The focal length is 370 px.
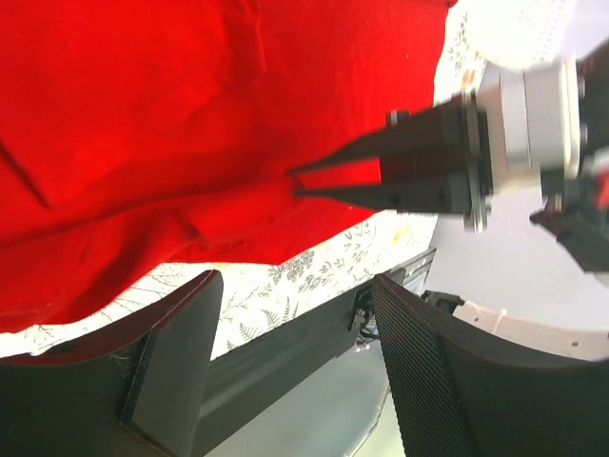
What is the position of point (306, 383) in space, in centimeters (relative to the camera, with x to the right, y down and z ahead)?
(1.4, 22.0, 54.3)

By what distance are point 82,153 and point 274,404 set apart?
40.1cm

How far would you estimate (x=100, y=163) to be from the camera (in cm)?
19.6

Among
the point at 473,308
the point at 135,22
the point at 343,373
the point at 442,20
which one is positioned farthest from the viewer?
the point at 343,373

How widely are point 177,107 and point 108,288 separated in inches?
4.37

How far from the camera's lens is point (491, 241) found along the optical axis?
81.3 cm

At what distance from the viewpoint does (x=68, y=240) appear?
0.621 ft

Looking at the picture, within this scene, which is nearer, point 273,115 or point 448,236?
point 273,115

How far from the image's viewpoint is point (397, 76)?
439 millimetres

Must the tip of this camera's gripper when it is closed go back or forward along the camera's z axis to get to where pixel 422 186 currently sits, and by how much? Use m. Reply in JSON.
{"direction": "forward", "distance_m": 0.076}

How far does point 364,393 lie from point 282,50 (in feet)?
2.46

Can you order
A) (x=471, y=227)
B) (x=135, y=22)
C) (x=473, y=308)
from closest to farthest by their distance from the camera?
(x=135, y=22) < (x=471, y=227) < (x=473, y=308)

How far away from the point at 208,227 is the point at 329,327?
0.36 m

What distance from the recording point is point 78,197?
0.19 meters

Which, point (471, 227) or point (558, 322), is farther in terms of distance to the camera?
point (558, 322)

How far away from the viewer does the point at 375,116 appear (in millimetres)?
429

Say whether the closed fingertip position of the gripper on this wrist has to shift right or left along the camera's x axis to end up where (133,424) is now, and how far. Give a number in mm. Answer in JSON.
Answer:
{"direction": "left", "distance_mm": 30}

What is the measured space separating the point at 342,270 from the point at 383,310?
38.6 centimetres

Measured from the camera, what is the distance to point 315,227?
0.41 meters

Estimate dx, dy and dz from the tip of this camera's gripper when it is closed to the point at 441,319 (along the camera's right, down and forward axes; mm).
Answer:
(37, 4, -57)

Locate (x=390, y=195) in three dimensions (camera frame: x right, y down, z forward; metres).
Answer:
(0.061, -0.024, 0.242)

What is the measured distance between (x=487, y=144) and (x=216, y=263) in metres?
0.21

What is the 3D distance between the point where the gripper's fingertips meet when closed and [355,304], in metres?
0.46

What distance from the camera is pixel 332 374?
24.38 inches

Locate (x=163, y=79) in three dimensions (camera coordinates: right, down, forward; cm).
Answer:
(-7.5, -8.5, 20.6)

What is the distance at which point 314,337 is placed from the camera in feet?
1.68
